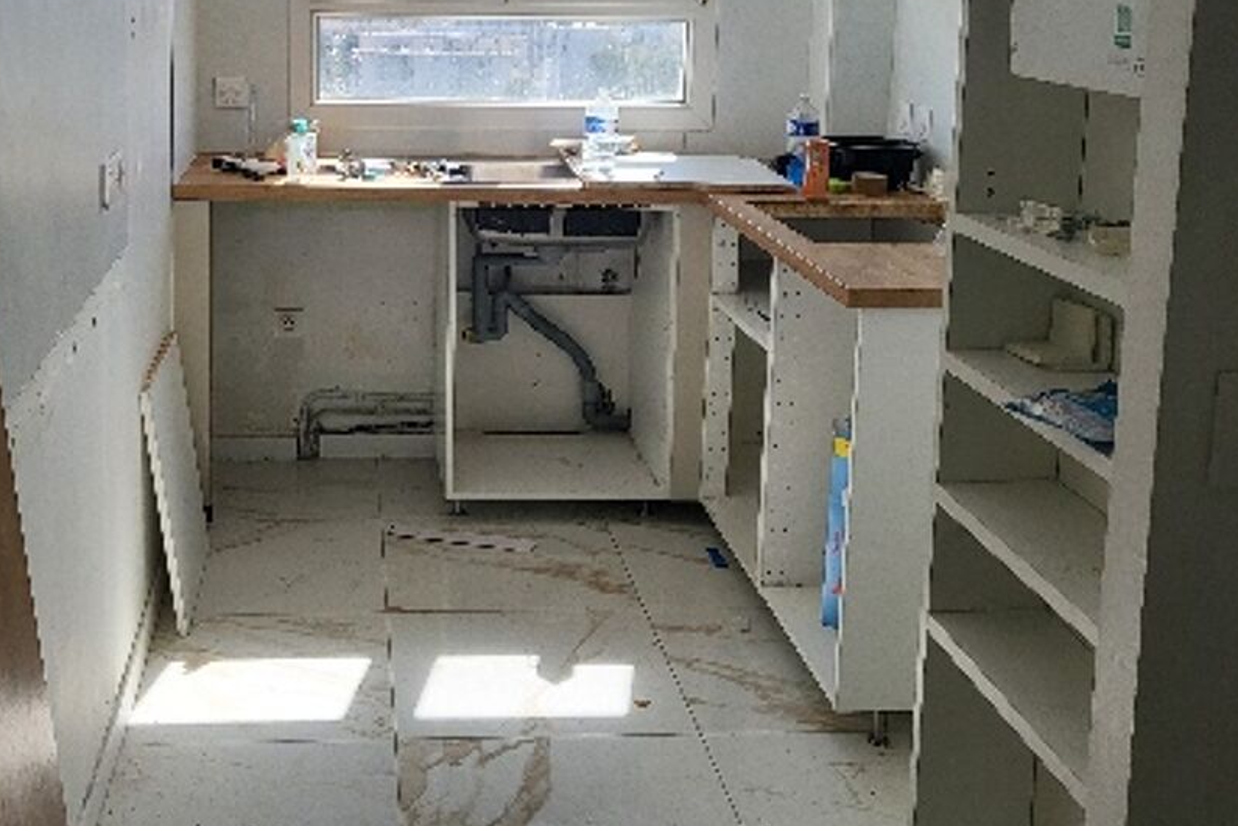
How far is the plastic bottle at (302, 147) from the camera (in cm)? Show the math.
Edges: (301, 116), (301, 178)
True span ~ 16.4 cm
Span in the image = 178 - 116 = 62 px
Focal length ~ 1560 px
Distance from the camera = focal length * true span / span in the image = 1560 * 16.4 / 62 = 412.6 cm
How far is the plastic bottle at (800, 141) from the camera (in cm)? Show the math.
Edges: (803, 95), (797, 188)
True span ~ 24.9 cm
Span in the image = sqrt((803 - 797)**2 + (188 - 95)**2) = 93 px
Distance from the camera = focal length * true span / span in the image = 1560 * 24.9 / 93 = 417.7 cm
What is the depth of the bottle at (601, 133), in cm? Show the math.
Edges: (604, 101), (599, 174)
True span ~ 20.0 cm
Span in the image = sqrt((604 - 599)**2 + (174 - 101)**2) = 73 px
Distance from the camera = focal length * true span / span in the image = 1560 * 20.0 / 73 = 427.4 cm
